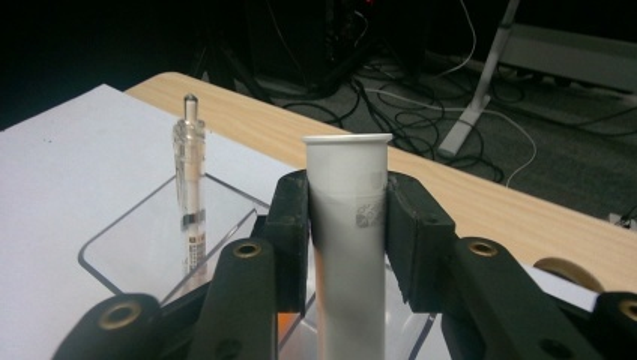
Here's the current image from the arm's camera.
depth from camera for the spot at pixel (170, 24)
Tell me briefly.
1.102 m.

depth from camera for the spot at pixel (334, 213)
Tell me briefly.
0.087 m.

depth from camera for the spot at pixel (508, 234)
Tell me briefly.
0.271 m.

depth from camera for the spot at pixel (331, 38)
Tell me briefly.
1.396 m.

depth from camera for the spot at pixel (573, 146)
Tell me briefly.
1.225 m.

